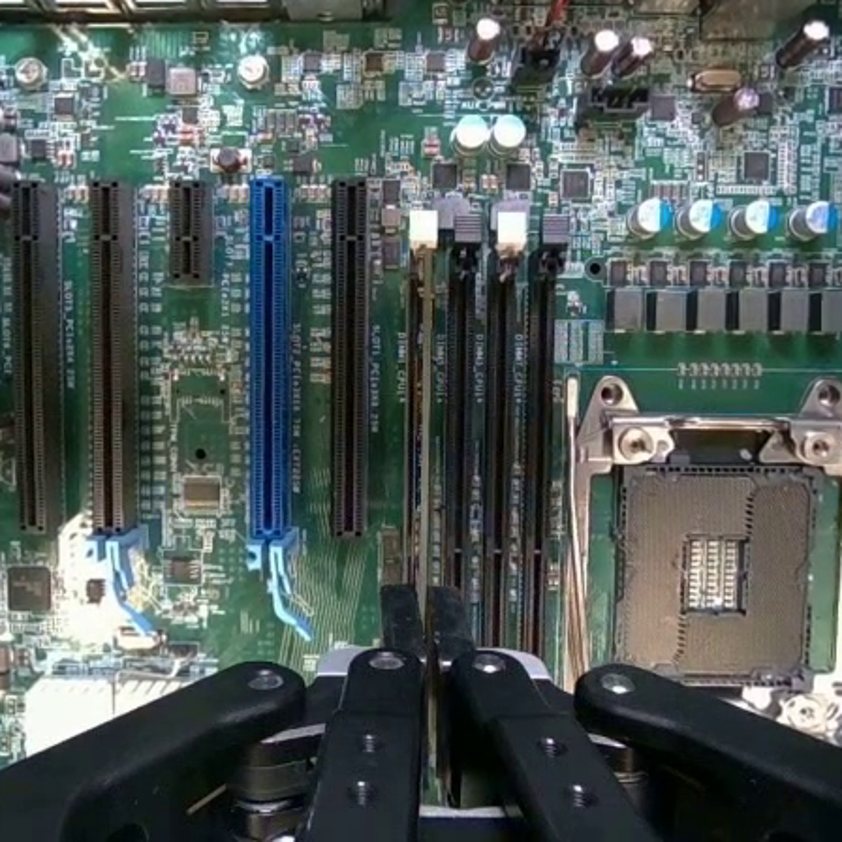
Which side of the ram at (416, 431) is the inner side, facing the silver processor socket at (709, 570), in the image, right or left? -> Right
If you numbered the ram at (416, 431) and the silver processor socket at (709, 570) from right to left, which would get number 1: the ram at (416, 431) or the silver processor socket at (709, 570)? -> The silver processor socket
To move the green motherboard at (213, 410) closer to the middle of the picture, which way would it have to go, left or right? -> Right
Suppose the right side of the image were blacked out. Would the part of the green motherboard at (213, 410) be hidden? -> No
